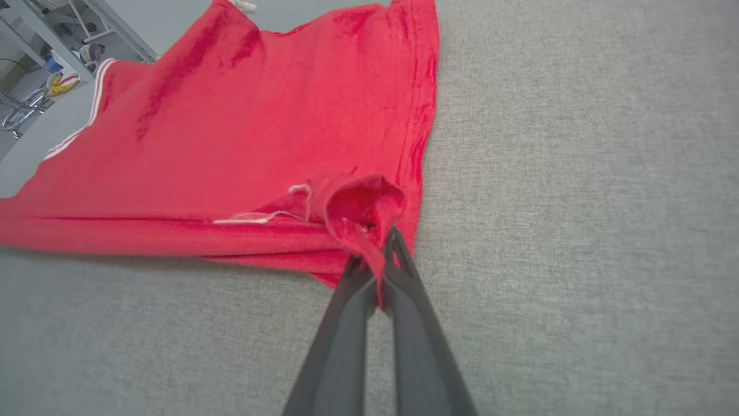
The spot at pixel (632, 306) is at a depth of 11.3 centimeters.
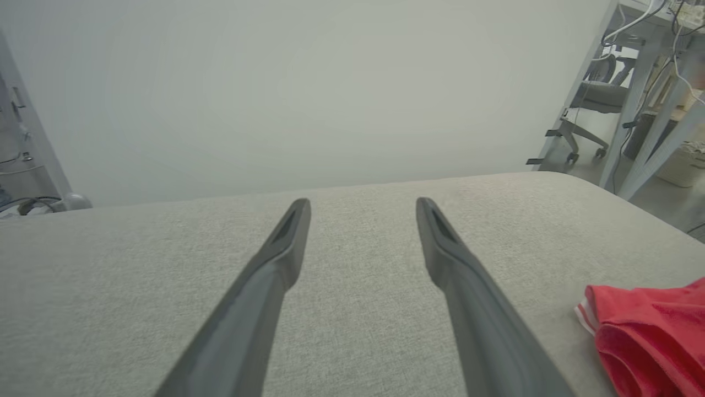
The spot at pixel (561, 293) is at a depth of 26.5 centimeters.
